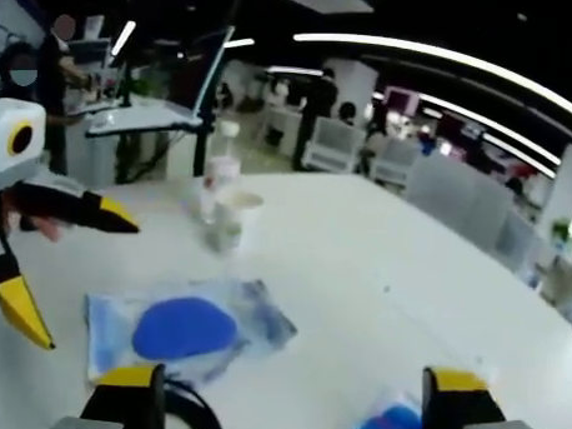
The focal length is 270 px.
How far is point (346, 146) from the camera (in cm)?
233.9
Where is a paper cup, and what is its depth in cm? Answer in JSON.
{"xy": [236, 215], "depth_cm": 35.6}
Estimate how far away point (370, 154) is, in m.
2.662
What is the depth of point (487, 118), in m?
3.576
